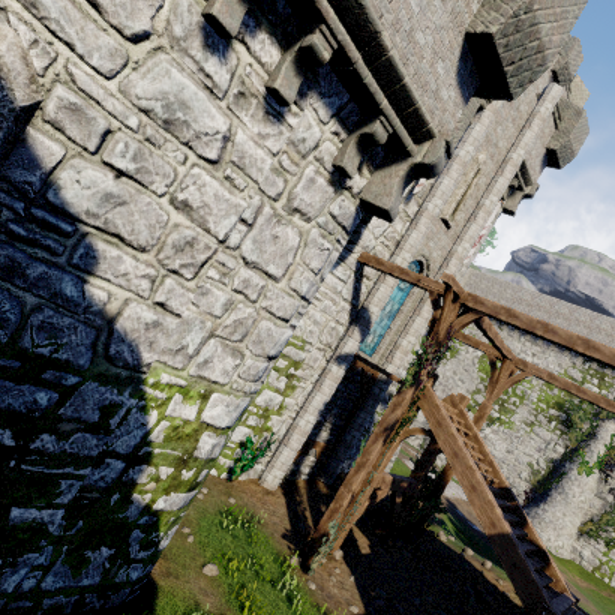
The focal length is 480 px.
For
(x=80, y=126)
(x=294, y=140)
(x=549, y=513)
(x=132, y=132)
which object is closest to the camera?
(x=80, y=126)

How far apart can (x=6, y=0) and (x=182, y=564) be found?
8883 mm

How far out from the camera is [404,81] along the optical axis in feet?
20.6

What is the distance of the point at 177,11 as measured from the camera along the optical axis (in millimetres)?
4661

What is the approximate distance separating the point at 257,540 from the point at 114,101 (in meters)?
10.3

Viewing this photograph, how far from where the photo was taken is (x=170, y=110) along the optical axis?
16.2 ft

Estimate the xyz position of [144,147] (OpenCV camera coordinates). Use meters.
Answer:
(-1.65, -1.61, 4.91)

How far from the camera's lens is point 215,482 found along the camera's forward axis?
13.4 metres

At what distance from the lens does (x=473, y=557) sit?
15875 mm

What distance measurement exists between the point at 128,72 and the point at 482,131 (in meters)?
13.3

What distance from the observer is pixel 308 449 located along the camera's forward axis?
15993 millimetres

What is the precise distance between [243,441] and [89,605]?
737 cm

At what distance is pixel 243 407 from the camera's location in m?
7.49

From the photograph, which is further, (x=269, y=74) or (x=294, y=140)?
(x=294, y=140)

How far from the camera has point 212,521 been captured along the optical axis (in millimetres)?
11162

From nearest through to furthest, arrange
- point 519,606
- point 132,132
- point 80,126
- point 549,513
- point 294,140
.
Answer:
point 80,126 → point 132,132 → point 294,140 → point 519,606 → point 549,513

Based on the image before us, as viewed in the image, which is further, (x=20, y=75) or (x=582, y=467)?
(x=582, y=467)

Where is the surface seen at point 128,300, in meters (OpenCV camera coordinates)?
(-2.01, -0.07, 5.39)

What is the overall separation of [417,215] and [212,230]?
35.0 ft

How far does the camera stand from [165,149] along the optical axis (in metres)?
5.06

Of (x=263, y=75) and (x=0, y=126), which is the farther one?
(x=263, y=75)

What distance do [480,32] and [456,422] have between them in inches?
428

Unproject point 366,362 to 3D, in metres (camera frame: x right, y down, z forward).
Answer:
(1.82, 1.70, 14.70)
